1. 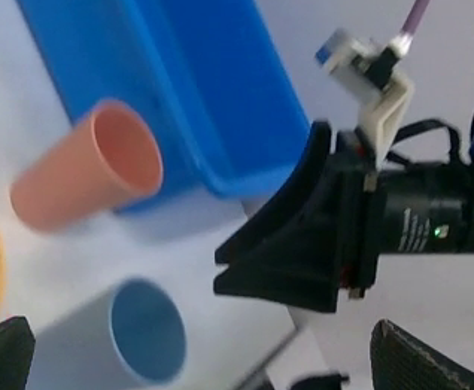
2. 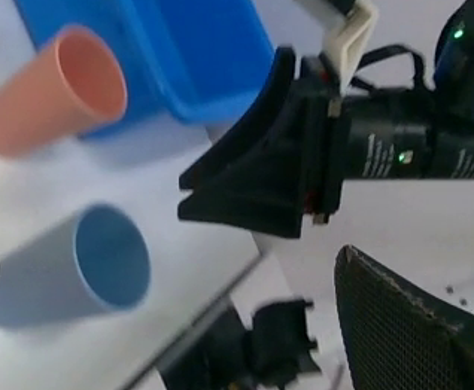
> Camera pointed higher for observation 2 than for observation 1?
no
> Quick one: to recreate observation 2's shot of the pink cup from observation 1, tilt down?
yes
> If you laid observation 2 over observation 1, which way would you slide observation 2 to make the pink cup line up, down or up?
down
